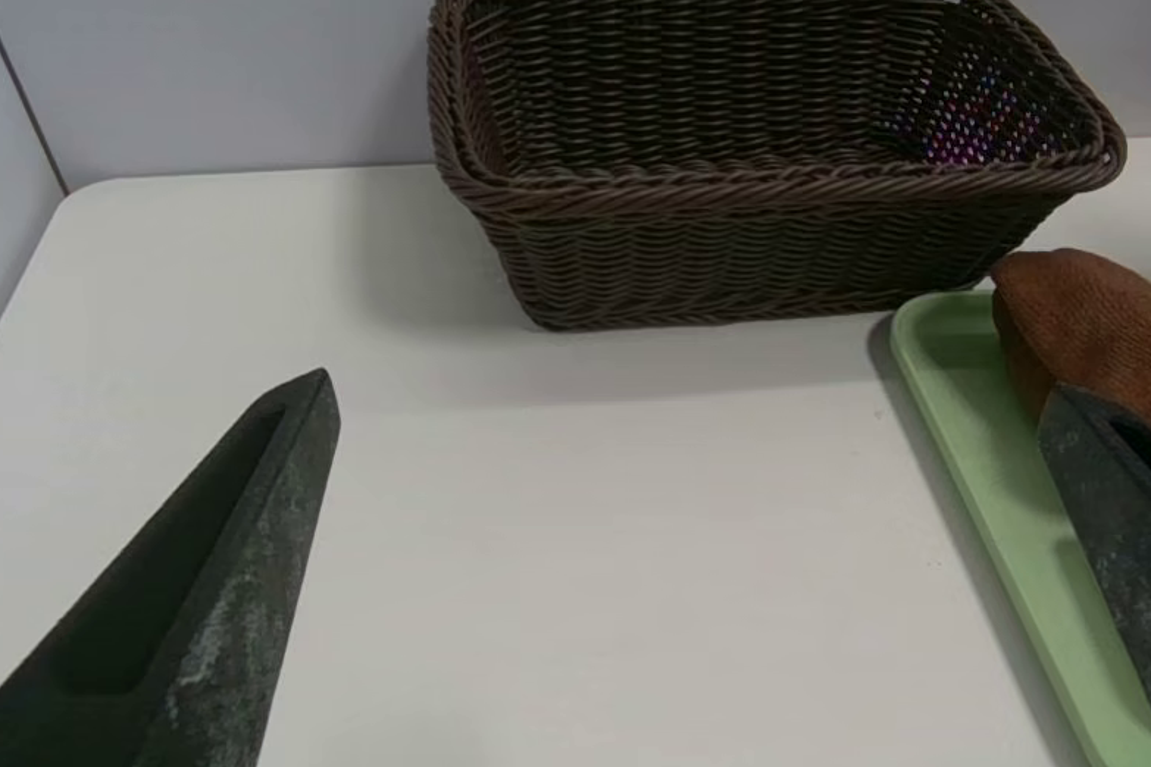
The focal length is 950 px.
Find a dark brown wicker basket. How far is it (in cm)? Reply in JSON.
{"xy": [762, 144], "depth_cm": 55.9}
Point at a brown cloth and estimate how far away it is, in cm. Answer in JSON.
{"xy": [1094, 331], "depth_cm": 37.6}
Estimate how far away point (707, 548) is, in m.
0.373
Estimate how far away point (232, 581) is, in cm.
8.5
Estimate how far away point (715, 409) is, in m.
0.426
